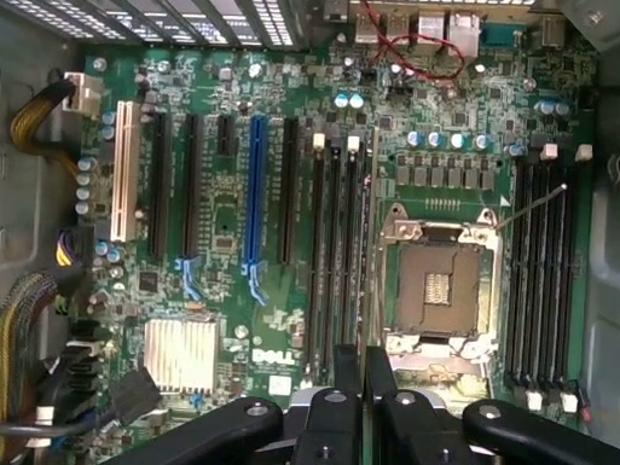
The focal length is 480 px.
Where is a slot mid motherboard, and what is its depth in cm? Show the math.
Pixel: (287, 205)
Opposite edges: (96, 253), (588, 223)
Size in the image = sqrt((588 - 96)**2 + (253 - 223)**2) = 493 px
Actual size ~ 30.6 cm
Depth = focal length * actual size / size in the image = 480 * 30.6 / 493 = 29.8 cm
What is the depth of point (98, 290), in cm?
30.5
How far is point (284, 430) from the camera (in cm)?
9.5
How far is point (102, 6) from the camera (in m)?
0.236
